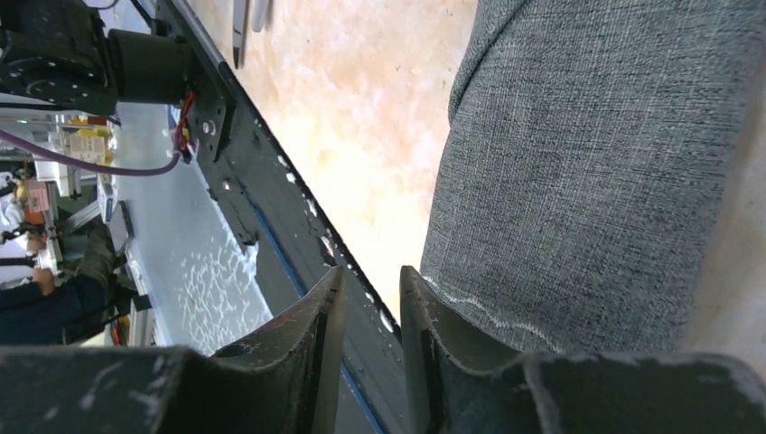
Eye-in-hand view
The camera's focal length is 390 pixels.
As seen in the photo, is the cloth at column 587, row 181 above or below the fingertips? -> above
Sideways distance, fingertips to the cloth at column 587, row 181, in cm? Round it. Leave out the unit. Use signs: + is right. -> 7
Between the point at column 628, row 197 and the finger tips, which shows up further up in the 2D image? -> the point at column 628, row 197
